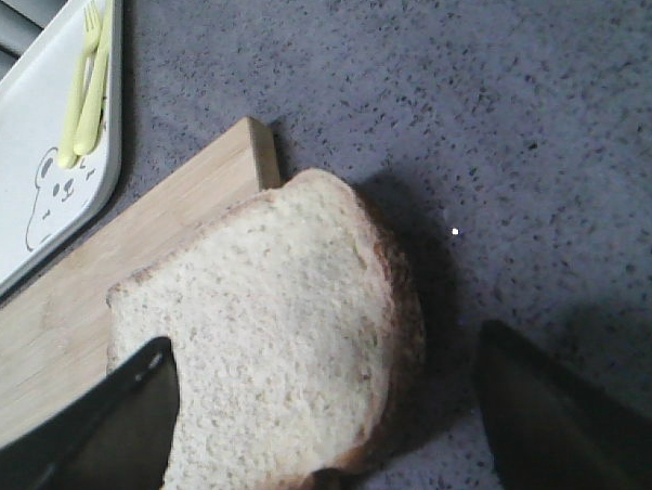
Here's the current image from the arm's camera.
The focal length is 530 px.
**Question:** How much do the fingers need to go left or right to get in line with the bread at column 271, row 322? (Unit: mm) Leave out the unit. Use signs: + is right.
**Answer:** -20

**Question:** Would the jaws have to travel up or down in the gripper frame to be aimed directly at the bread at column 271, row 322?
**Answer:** down

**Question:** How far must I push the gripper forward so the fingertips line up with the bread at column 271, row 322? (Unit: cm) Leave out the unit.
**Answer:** 5.4

